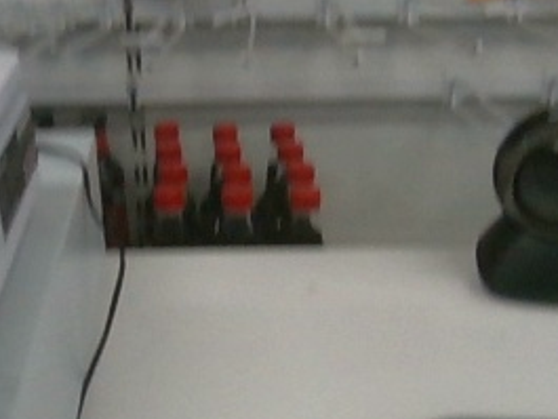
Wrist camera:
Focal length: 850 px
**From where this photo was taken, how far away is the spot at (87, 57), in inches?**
roughly 40.5 in

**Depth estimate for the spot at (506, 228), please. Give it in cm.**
roughly 61.4 cm

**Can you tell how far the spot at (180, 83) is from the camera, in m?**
roughly 1.050 m

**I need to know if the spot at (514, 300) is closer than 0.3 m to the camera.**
no

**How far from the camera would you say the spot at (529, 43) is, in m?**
roughly 1.070 m

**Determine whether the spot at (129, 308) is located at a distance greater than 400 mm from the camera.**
yes

